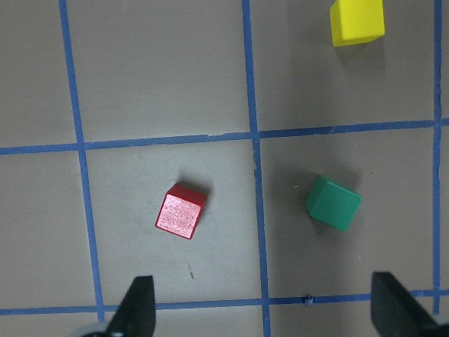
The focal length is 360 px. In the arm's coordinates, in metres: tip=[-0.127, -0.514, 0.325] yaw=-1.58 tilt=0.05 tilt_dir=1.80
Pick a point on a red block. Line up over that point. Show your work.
Red block: pixel (183, 204)
Where the gripper would land: (252, 167)
Error right in the image: about -0.089 m
Error up in the image: about -0.040 m
Image right, in the arm's axes = (cos(yaw), sin(yaw)) = (cos(-1.58), sin(-1.58)) = (-0.009, -1.000)
Image up, in the arm's axes = (-sin(yaw), cos(yaw)) = (1.000, -0.009)
Move = error right * image right + error up * image up = -0.089 * (-0.009, -1.000) + (-0.040) * (1.000, -0.009) = (-0.039, 0.089) m
Goal = tip + move = (-0.127, -0.514) + (-0.039, 0.089) = (-0.166, -0.425) m
Length of the move = sqrt((-0.039)^2 + 0.089^2) = 0.097 m
Lined up before moving (within 0.02 m)? 0.097 >= 0.02, so no
